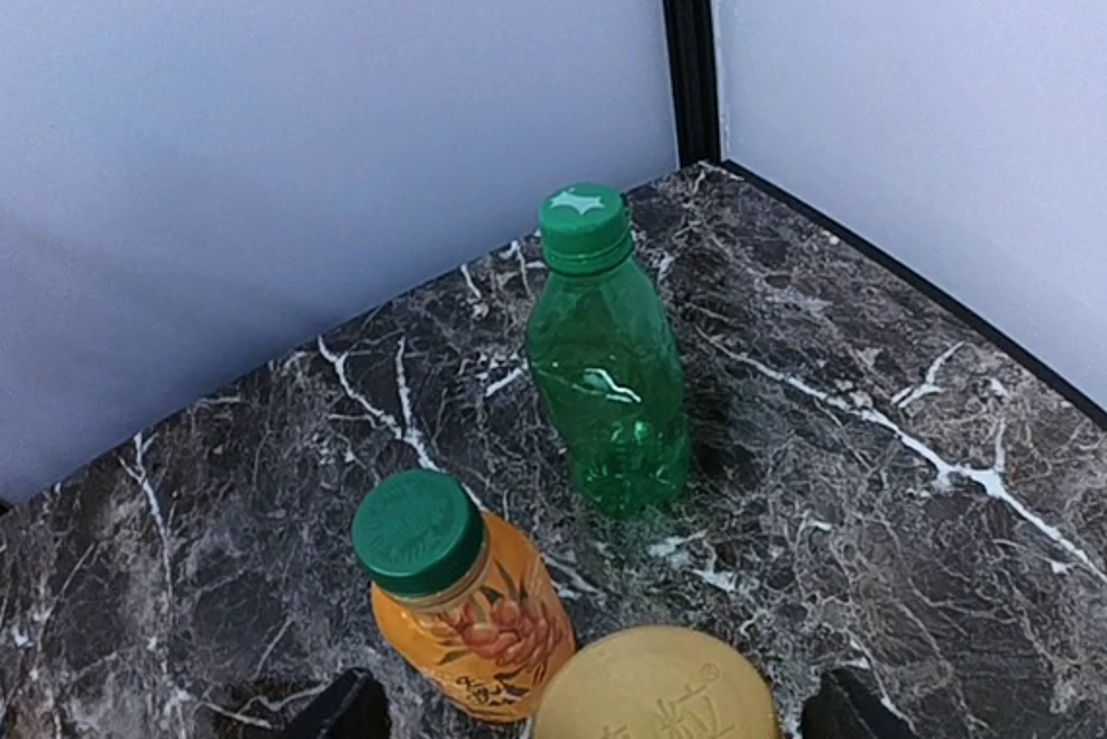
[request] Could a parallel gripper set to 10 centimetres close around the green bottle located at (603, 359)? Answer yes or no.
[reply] yes
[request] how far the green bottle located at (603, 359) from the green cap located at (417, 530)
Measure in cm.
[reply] around 9.3 centimetres
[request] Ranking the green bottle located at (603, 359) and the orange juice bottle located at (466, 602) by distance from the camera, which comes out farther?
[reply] the green bottle
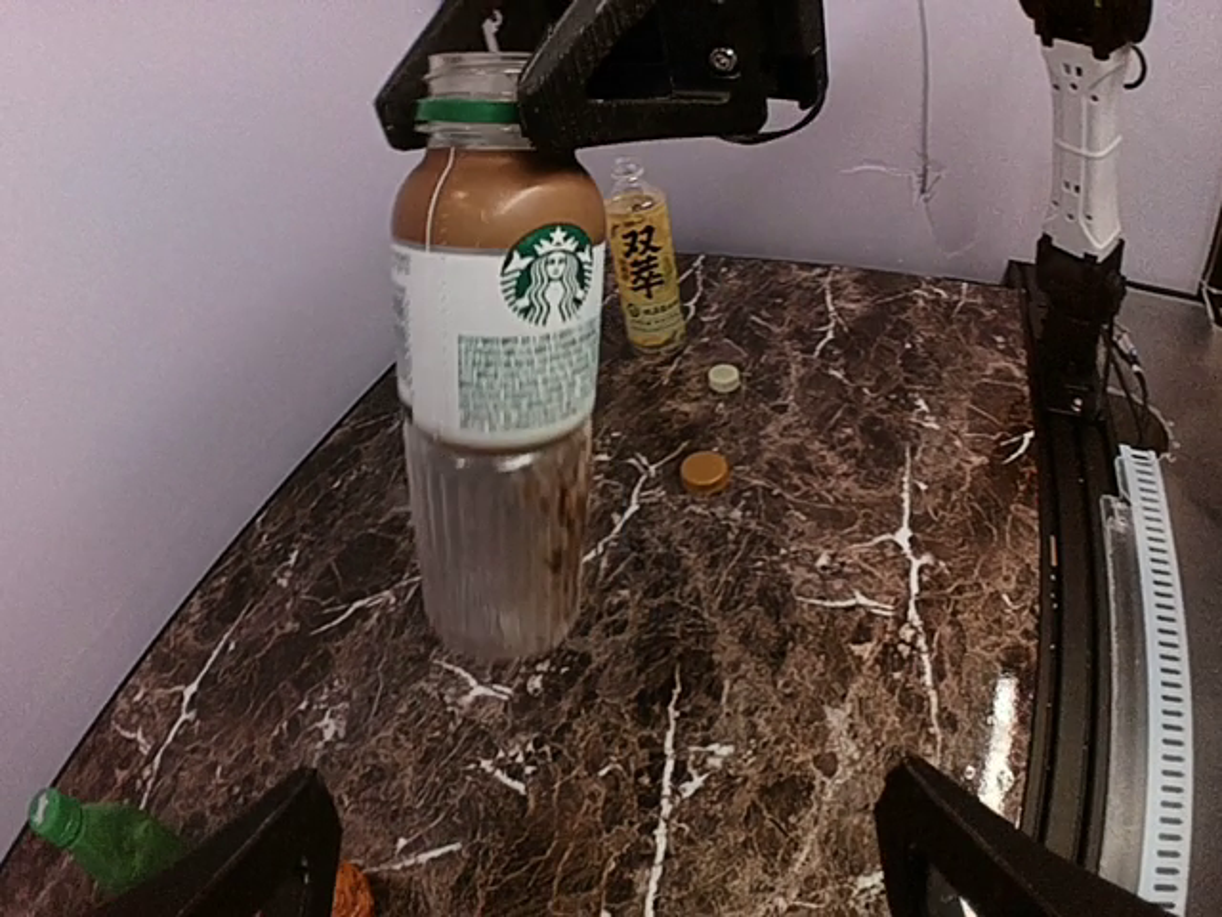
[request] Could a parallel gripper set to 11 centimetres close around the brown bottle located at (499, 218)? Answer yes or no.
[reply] yes
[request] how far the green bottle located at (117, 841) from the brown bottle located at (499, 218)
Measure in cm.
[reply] around 39.7 centimetres
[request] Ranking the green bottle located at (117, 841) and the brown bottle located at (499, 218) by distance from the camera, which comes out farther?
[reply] the green bottle
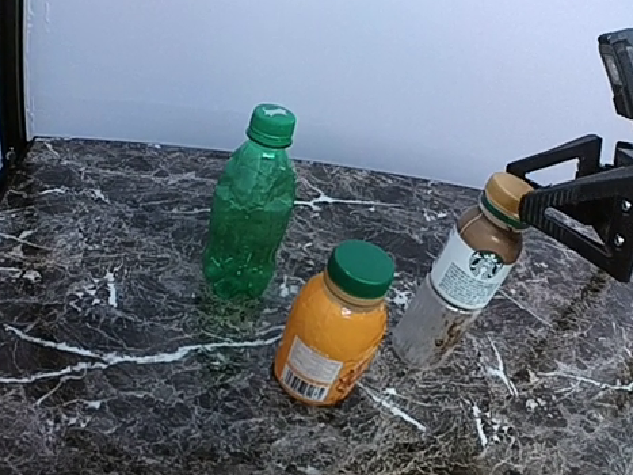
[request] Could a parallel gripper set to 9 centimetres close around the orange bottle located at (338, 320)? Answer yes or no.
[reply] yes
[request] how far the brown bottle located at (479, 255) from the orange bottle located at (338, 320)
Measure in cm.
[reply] around 10.8 centimetres
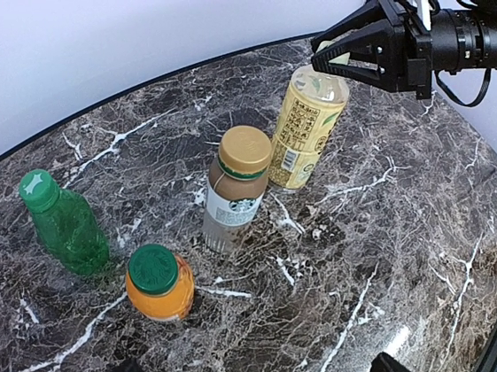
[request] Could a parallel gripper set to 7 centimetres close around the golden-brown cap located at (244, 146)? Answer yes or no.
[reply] yes
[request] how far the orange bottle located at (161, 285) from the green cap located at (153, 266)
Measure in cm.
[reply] around 1.7 centimetres
